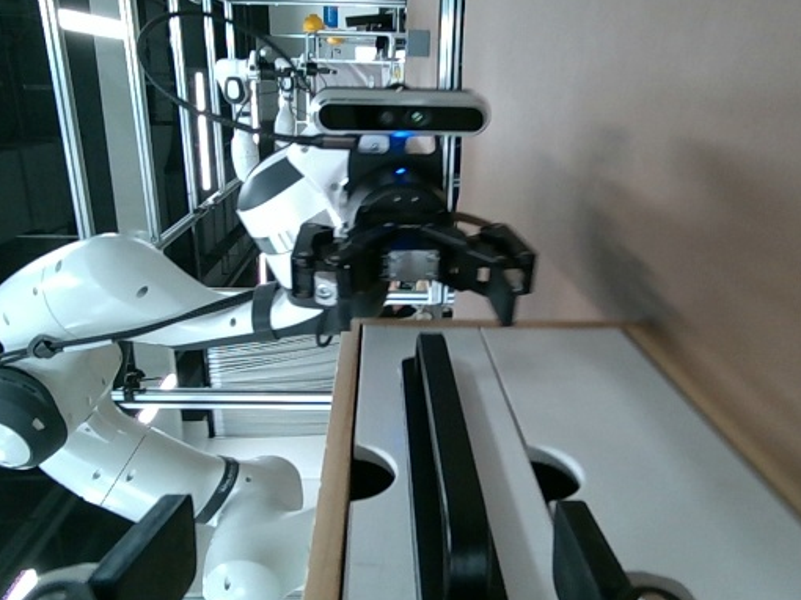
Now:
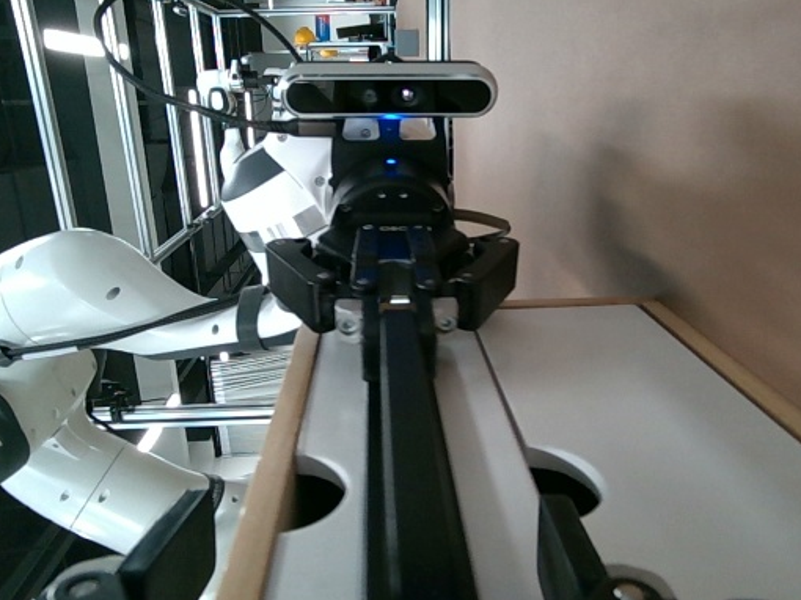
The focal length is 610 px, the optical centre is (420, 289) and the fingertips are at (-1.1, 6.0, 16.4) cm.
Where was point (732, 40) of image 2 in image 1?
[707, 90]
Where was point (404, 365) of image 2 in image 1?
[439, 374]
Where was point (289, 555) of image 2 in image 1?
[358, 515]
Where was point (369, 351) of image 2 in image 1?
[407, 361]
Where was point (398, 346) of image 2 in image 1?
[432, 358]
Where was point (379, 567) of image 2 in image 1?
[436, 525]
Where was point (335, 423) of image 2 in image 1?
[380, 418]
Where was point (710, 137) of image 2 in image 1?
[685, 174]
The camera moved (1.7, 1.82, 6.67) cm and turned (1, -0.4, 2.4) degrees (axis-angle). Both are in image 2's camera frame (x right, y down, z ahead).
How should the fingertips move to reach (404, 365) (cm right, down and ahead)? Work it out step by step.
In image 1: (439, 374)
Lens distortion: small
Without the rotation = (439, 374) rotated by (-1, 0.4, -2.4) degrees = (447, 384)
Disparity in x = 447 - 404 = 43 px
Pixels from centre = 447 - 420 = 27 px
Depth = (focal length × move right - pixels from centre × move ahead) / disparity = (610 × 1.7 - 27 × 6.67) / 43 = (1037 - 180.09) / 43 = 856.91 / 43 = 19.9 cm
Right of the camera = (x - centre x) × depth / focal length = (404 - 420) × 19.9 / 610 = -0.5 cm
Down from the camera = (y - centre y) × depth / focal length = (365 - 289) × 19.9 / 610 = 2.5 cm
Offset = (right, down, depth) - fingertips = (-0.5, 2.5, 19.9) - (-1.1, 6.0, 16.4) = (0.6, -3.5, 3.5) cm
Would closing now pinch that exact spot? no
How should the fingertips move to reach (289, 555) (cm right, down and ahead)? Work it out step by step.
In image 1: (358, 515)
Lens distortion: small
Without the rotation = (358, 515) rotated by (-1, 0.4, -2.4) degrees = (372, 529)
Disparity in x = 372 - 289 = 83 px
Pixels from centre = 372 - 420 = -48 px
Depth = (focal length × move right - pixels from centre × move ahead) / disparity = (610 × 1.7 - (-48) × 6.67) / 83 = (1037 - (-320.16)) / 83 = 1357.16 / 83 = 16.4 cm
Right of the camera = (x - centre x) × depth / focal length = (289 - 420) × 16.4 / 610 = -3.5 cm
Down from the camera = (y - centre y) × depth / focal length = (555 - 289) × 16.4 / 610 = 7.2 cm
Offset = (right, down, depth) - fingertips = (-3.5, 7.2, 16.4) - (-1.1, 6.0, 16.4) = (-2.4, 1.2, 0.0) cm
Would closing now pinch that exact spot? maybe
